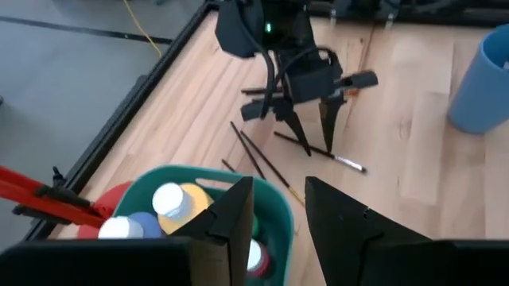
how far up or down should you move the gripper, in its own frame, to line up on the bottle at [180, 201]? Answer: Down by 6.0cm
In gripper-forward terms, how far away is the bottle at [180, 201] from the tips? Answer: About 8.5cm
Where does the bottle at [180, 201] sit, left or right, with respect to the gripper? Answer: Left
